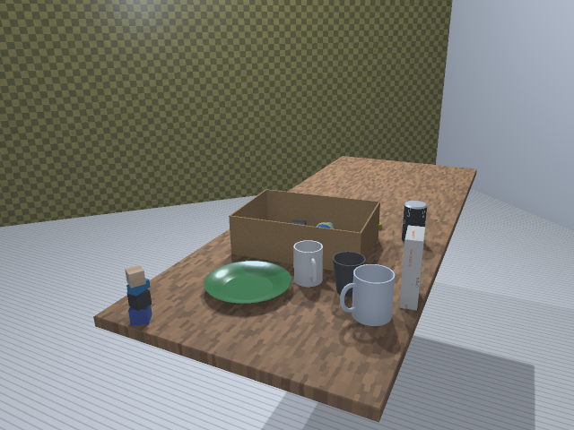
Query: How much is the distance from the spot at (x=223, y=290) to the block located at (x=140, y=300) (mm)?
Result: ~218mm
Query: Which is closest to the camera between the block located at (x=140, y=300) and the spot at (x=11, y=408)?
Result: the block located at (x=140, y=300)
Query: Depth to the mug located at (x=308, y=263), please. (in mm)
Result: ~1144mm
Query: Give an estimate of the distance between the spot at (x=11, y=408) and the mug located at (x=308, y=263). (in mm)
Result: ~1739mm
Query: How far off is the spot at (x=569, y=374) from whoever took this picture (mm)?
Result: ~2209mm
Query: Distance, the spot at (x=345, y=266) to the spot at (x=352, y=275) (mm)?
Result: ~29mm
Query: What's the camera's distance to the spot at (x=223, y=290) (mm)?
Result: ~1148mm
